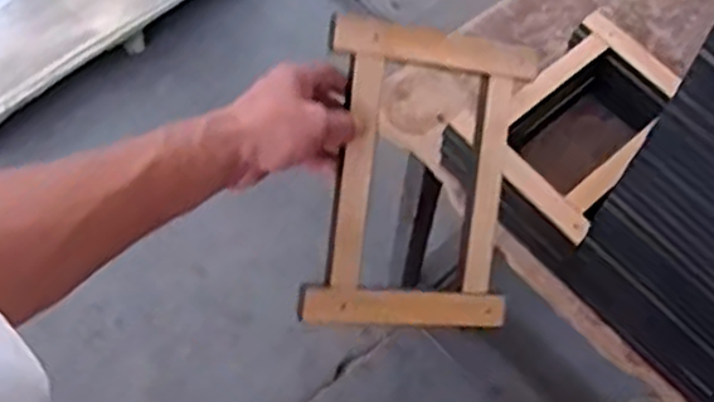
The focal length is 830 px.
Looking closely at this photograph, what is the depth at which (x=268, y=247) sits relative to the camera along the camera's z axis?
5.358 ft

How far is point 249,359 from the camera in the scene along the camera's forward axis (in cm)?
156.1

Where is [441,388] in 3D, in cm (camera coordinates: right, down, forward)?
(14.9, 33.1, 146.2)

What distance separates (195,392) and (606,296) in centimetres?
92.0

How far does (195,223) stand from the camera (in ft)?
5.305

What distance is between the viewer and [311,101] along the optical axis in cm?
58.1

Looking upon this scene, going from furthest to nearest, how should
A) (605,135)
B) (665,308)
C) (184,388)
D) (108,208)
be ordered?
(184,388), (605,135), (665,308), (108,208)

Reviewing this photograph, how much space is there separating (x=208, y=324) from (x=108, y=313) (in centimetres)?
18.3

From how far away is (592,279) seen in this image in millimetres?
820

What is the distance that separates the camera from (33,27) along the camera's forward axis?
1.868 meters

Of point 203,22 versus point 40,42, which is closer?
point 40,42

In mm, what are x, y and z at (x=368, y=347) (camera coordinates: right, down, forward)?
(21, 272, 1548)

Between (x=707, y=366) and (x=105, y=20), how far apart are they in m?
1.487

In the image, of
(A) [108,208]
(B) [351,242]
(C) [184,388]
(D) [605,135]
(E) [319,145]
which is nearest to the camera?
(A) [108,208]

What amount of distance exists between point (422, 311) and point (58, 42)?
4.566 feet

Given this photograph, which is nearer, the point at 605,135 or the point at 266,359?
the point at 605,135

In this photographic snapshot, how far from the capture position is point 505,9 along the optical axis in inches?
41.77

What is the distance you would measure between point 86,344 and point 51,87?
22.55 inches

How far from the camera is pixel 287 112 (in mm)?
548

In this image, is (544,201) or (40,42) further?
(40,42)

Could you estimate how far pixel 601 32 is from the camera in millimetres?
925

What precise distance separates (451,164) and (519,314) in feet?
1.987

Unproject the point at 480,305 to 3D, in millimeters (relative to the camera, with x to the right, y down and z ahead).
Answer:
(100, 85, 673)
